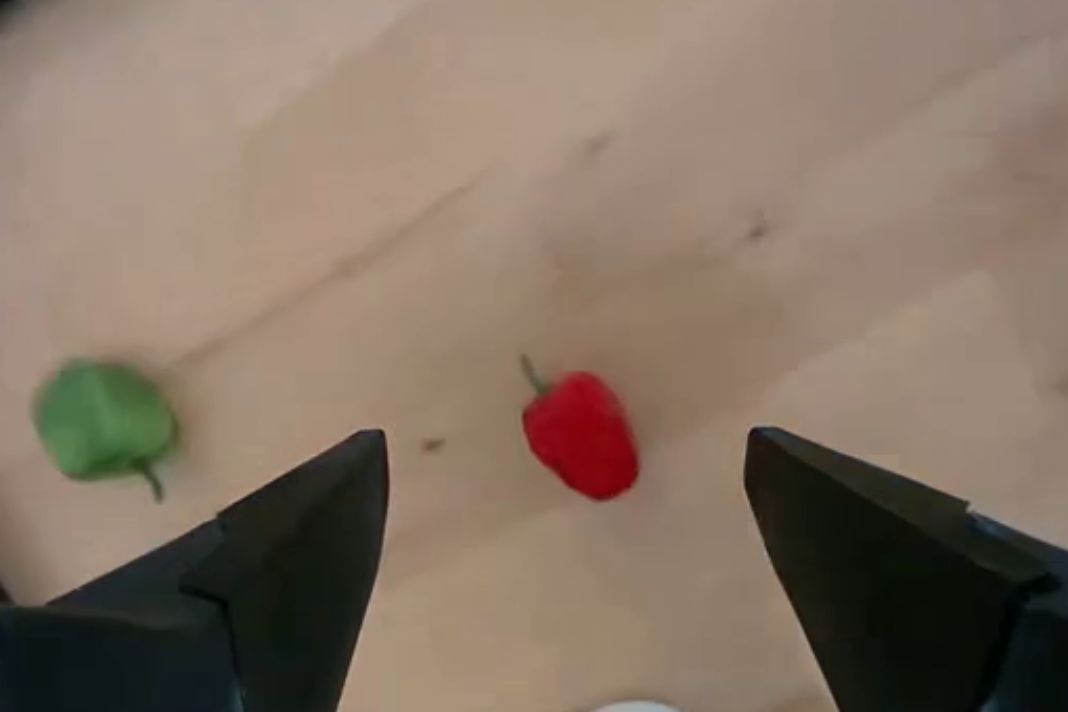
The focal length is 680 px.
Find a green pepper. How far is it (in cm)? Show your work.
Pixel: (107, 428)
Opposite edges: (92, 479), (120, 365)
Size in the image = √((120 - 92)² + (479 - 365)²) = 117 px
True size ≈ 3.3 cm
Depth = focal length · true size / size in the image = 680 · 3.3 / 117 = 19.2 cm
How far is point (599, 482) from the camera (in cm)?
18.2
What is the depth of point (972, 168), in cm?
18.7
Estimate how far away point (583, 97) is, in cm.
19.1
